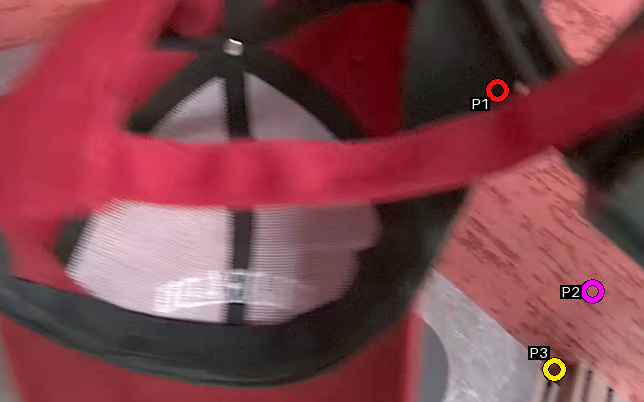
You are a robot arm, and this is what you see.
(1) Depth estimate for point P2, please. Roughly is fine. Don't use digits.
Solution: sixty-seven centimetres
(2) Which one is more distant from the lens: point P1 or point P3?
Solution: point P3
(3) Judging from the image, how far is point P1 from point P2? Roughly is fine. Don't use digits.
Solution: sixty-two centimetres
